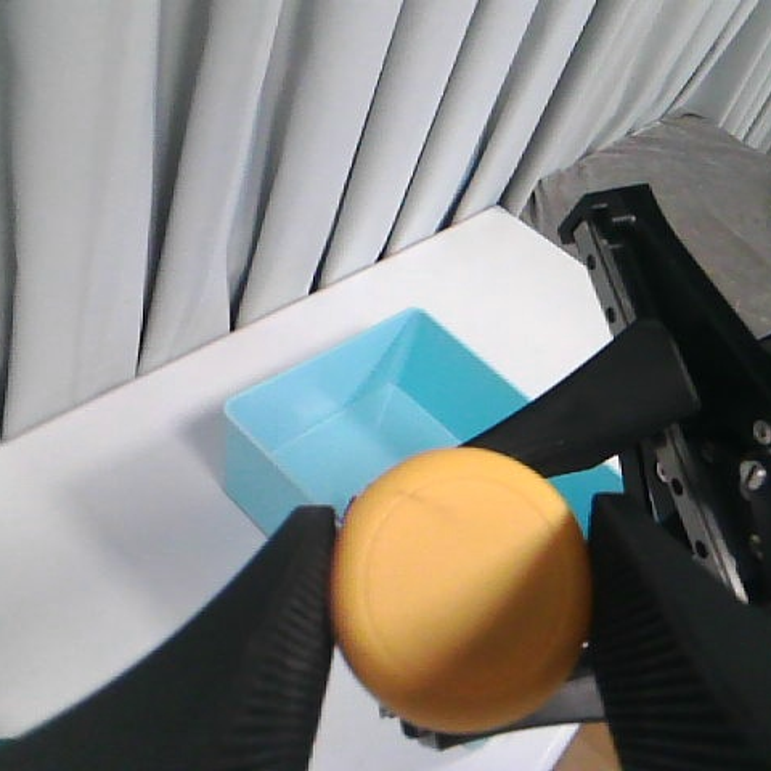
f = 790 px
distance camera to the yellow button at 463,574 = 10.8cm.
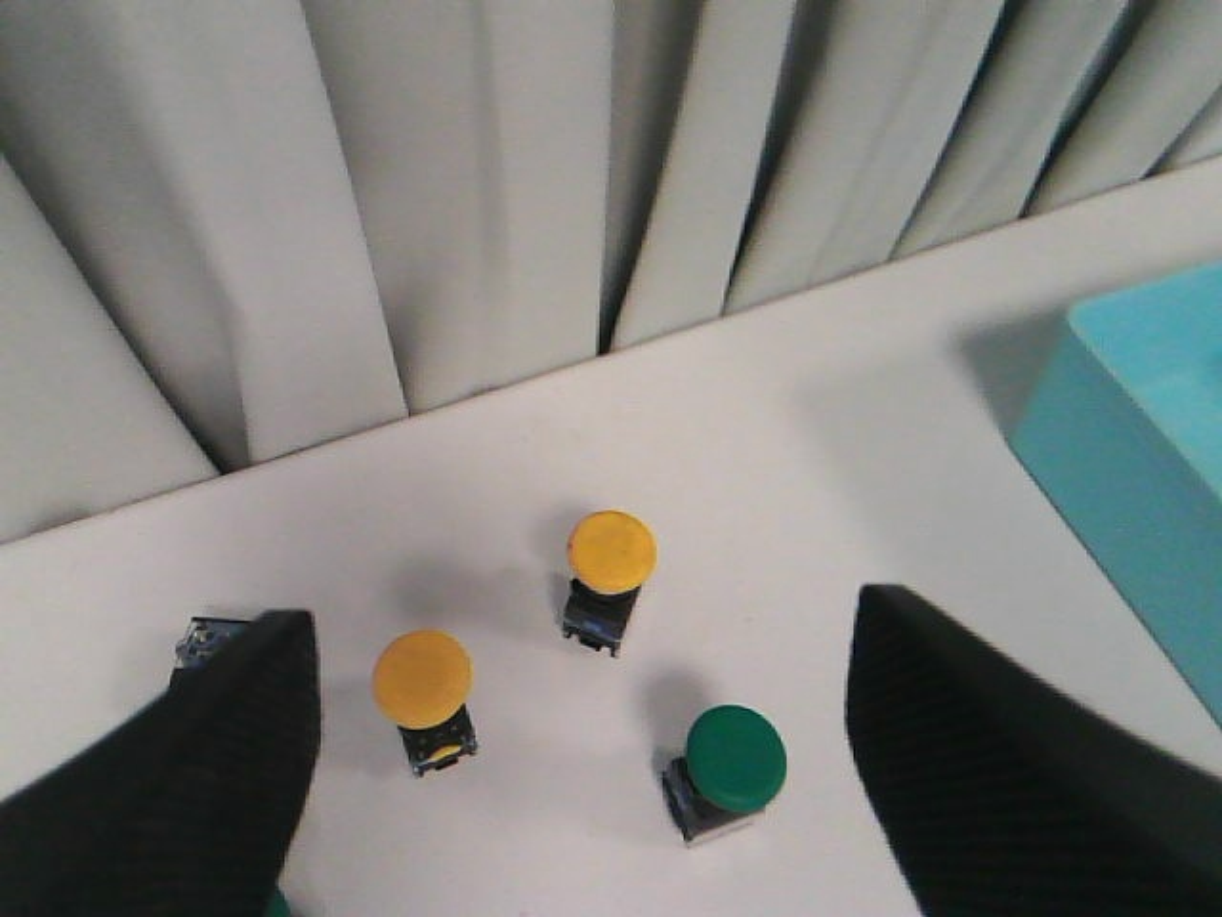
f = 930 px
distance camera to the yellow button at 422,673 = 36.5cm.
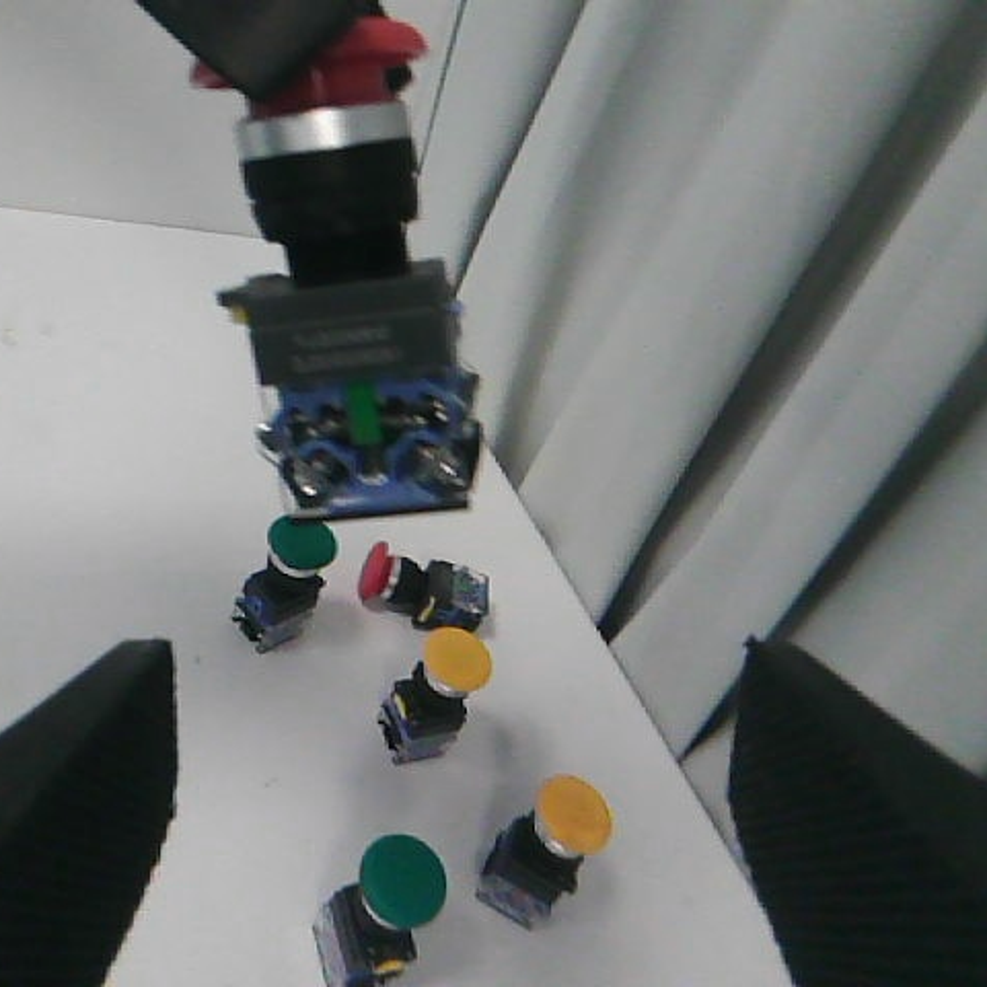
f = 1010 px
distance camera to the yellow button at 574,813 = 48.4cm.
